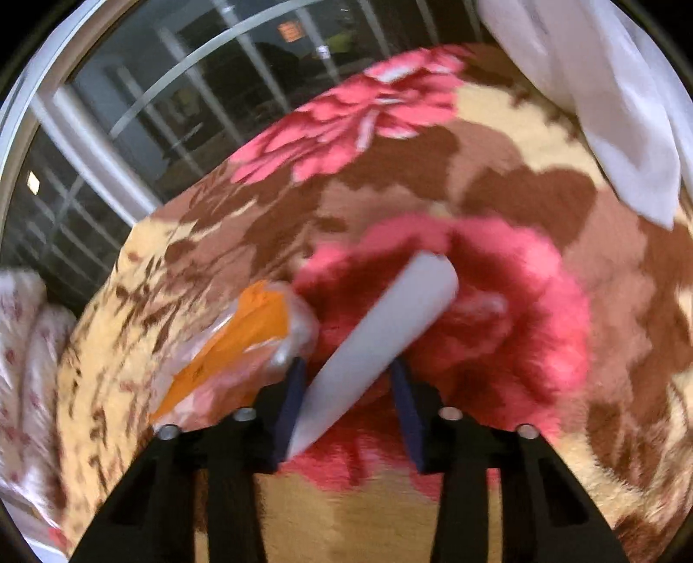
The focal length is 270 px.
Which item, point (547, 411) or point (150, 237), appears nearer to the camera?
point (547, 411)

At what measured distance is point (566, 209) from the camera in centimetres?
12.3

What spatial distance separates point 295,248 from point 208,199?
0.221 m

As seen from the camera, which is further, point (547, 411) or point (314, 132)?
point (314, 132)

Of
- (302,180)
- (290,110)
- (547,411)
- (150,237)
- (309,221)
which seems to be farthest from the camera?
(290,110)

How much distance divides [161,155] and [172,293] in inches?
14.61

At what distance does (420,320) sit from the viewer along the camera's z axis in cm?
11.3

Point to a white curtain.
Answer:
[607,86]

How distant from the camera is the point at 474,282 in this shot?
0.126m

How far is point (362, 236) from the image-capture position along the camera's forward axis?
171mm

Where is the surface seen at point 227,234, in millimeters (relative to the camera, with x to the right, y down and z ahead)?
(-123, -67, 245)

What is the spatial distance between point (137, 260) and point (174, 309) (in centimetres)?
21.3

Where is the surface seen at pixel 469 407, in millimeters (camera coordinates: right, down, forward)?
(53, 47, 102)

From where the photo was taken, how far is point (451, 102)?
0.212 metres

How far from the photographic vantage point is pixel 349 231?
0.586 ft

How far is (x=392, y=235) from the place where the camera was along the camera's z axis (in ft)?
0.531

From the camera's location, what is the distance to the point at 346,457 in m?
0.109

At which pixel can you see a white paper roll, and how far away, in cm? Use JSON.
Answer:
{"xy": [381, 338], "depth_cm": 11.4}

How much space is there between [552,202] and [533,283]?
7.0 centimetres
